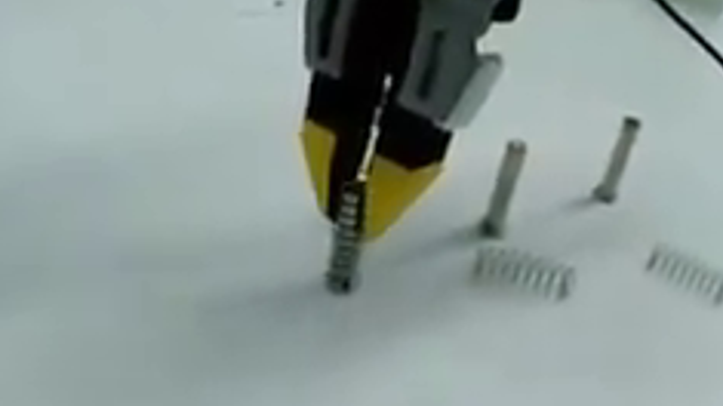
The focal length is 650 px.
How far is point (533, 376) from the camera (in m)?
0.280
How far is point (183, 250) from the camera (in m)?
0.315
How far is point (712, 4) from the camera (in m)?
0.900
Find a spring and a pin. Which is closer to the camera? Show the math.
Spring: at (503, 269), depth ≈ 33.9 cm
Pin: at (632, 124), depth ≈ 38.0 cm
Comparison: 33.9 < 38.0
Closer to the camera: spring
